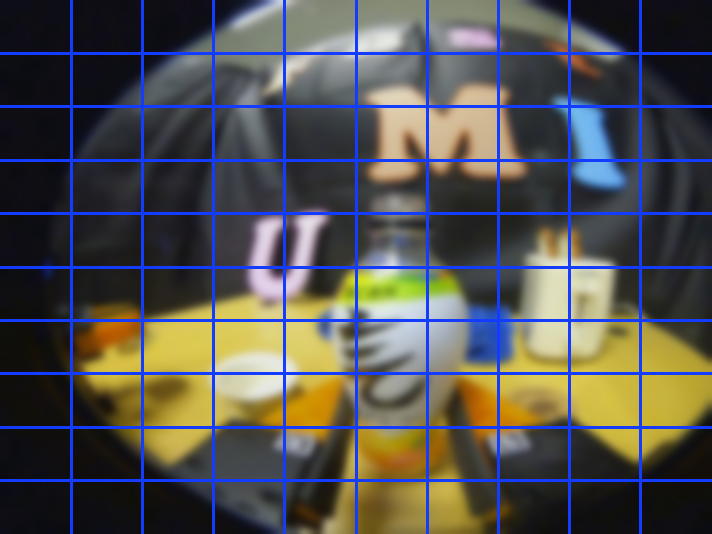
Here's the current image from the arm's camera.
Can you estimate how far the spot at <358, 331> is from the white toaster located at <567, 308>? About 31.8 centimeters
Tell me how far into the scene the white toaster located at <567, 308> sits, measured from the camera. About 22.4 centimeters
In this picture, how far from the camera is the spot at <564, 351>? About 22.1 centimeters
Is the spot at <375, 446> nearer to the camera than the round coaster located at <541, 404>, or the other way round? The spot at <375, 446>
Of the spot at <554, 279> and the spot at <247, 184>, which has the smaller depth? The spot at <554, 279>
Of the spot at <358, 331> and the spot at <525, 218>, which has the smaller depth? The spot at <358, 331>
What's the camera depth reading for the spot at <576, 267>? About 21.3 centimeters
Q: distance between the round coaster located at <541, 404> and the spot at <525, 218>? About 45.0 centimeters
